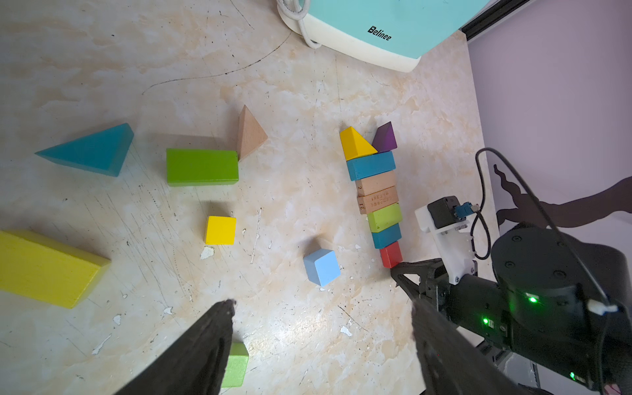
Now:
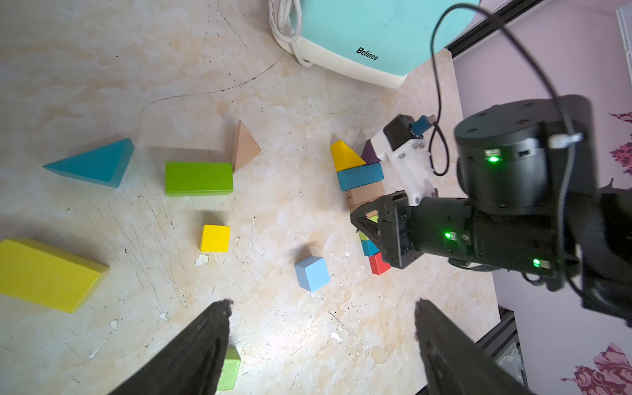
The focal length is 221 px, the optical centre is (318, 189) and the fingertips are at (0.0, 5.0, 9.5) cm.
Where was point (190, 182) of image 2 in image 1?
[194, 171]
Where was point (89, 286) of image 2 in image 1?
[89, 280]
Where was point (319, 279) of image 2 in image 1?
[329, 273]
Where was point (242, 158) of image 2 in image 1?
[247, 146]
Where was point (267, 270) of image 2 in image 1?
[275, 263]
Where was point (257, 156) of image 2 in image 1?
[263, 144]
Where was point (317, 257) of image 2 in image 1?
[327, 250]
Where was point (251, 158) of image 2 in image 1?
[257, 145]
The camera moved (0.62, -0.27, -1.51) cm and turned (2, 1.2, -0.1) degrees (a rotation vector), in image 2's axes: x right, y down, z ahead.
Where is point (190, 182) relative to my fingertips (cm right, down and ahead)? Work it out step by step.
Match in image 1: (194, 171)
Lens distortion: small
With the camera's turn undone = (194, 171) rotated by (-2, -1.2, 0.1) degrees = (188, 178)
Shift in y = 178 - 182 = -4 px, too small to triangulate
Depth ≈ 21.5 cm
Right of the camera = (x - centre x) × depth / focal length = (190 - 318) × 21.5 / 221 = -12.5 cm
Down from the camera = (y - centre y) × depth / focal length = (182 - 189) × 21.5 / 221 = -0.7 cm
From the fingertips = (right, down, depth) - fingertips = (-12.5, -0.7, 21.5) - (0.0, 5.0, 9.5) = (-12.5, -5.7, 12.0) cm
If I closed now, would that point be between the fingertips? no
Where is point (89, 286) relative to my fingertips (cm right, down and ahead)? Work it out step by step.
Match in image 1: (89, 280)
Lens distortion: small
With the camera's turn undone = (89, 280) rotated by (-2, -1.2, 0.1) degrees = (75, 291)
Shift in x = 75 - 89 = -14 px
Pixels from centre = 75 - 318 = -243 px
Depth = (focal length × move right - pixels from centre × move ahead) / shift = (221 × 0.62 - (-243) × (-1.51)) / (-14) = (137.02 - 366.93) / (-14) = -229.91 / (-14) = 16.4 cm
Right of the camera ≈ -17.1 cm
Down from the camera ≈ 6.8 cm
From the fingertips = (right, down, depth) - fingertips = (-17.1, 6.8, 16.4) - (0.0, 5.0, 9.5) = (-17.1, 1.8, 6.9) cm
If I closed now, would that point be between the fingertips? no
